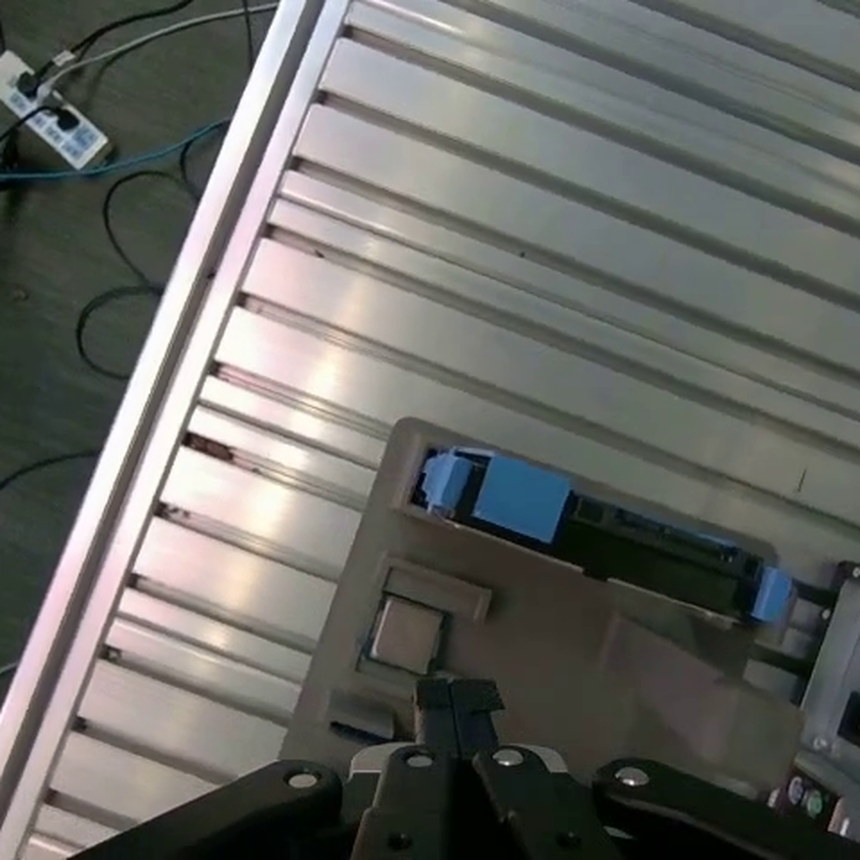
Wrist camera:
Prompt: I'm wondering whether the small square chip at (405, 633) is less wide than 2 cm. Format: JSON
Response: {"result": false}

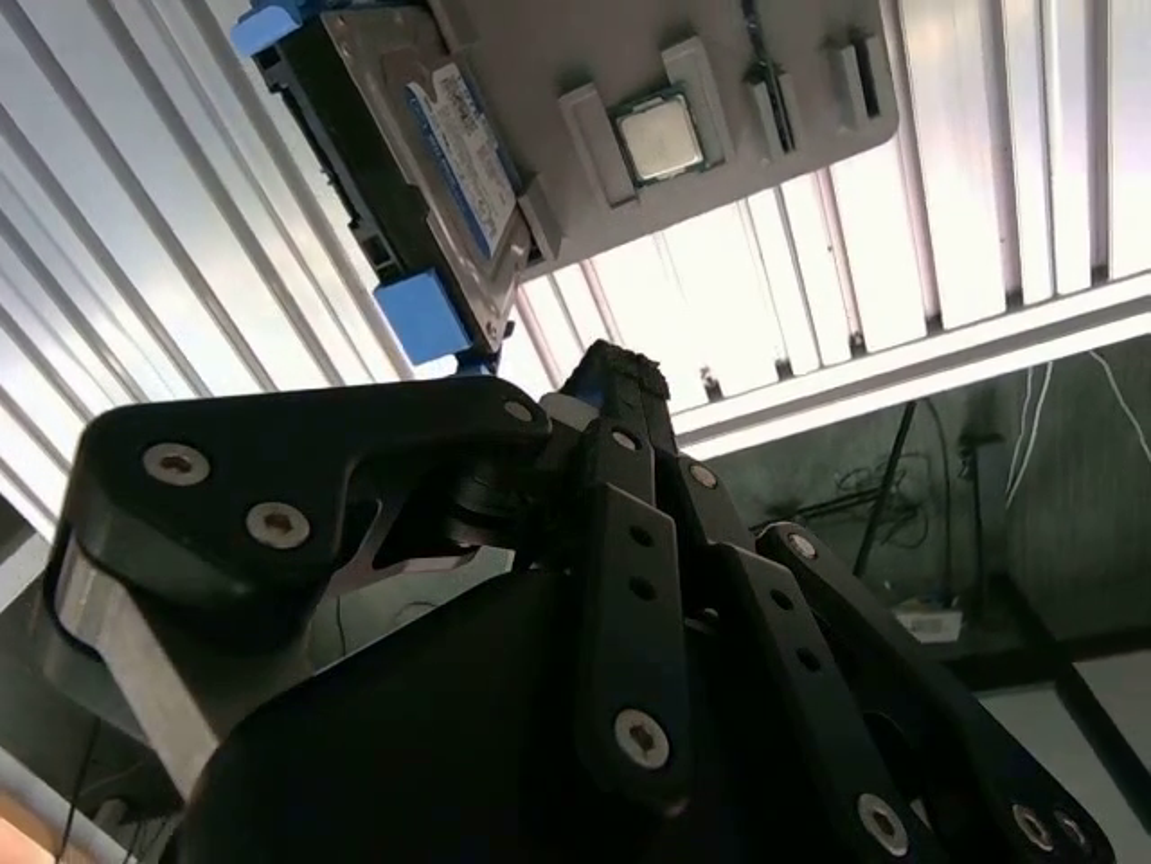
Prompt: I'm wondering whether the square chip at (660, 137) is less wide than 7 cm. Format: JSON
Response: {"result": true}

